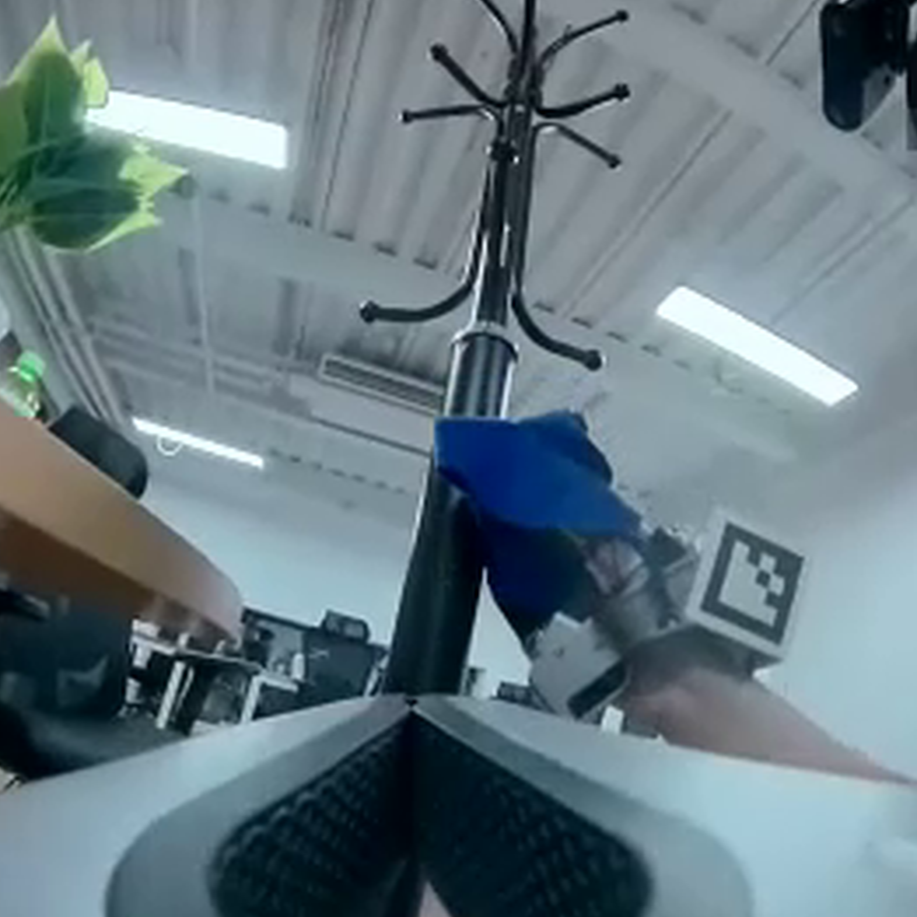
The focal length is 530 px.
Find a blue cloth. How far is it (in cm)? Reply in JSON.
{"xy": [537, 481], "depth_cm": 28.7}
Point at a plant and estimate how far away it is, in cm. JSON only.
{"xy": [22, 152], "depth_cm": 26.8}
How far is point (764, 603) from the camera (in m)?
0.239
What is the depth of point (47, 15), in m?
1.865
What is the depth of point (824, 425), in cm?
307.8
